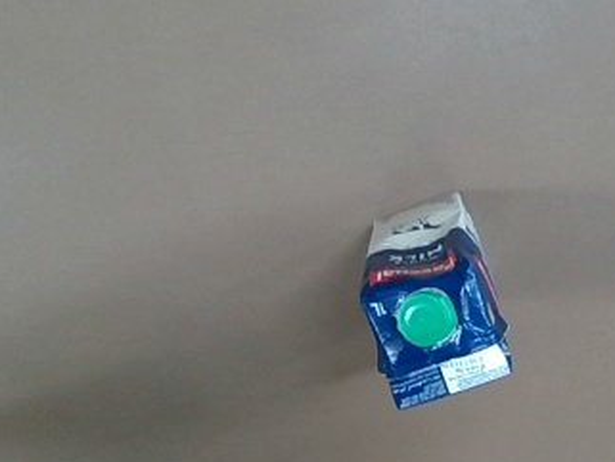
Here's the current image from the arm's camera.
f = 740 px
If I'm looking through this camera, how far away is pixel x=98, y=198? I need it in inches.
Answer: I'd say 25.0 in.
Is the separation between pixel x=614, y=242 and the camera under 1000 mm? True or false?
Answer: True.
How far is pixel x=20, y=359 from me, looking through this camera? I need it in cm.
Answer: 67.2 cm, roughly.
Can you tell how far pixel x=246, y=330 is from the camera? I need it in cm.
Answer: The depth is 63.9 cm.
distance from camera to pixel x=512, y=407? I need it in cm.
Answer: That's 61.9 cm.
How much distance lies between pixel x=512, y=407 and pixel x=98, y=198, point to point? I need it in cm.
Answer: Approximately 38.6 cm.
